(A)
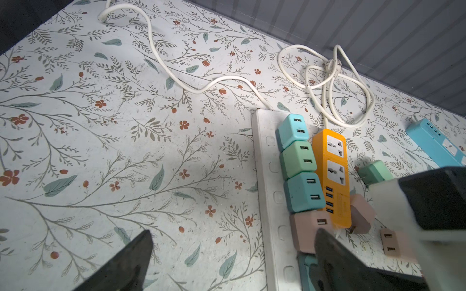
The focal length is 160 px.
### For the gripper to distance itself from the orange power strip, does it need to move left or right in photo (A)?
Left

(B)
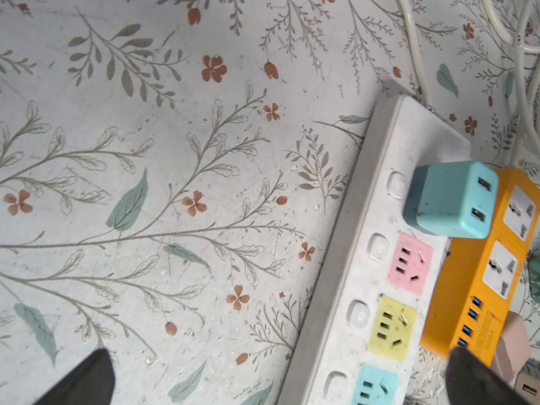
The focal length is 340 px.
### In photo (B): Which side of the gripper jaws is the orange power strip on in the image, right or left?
Right

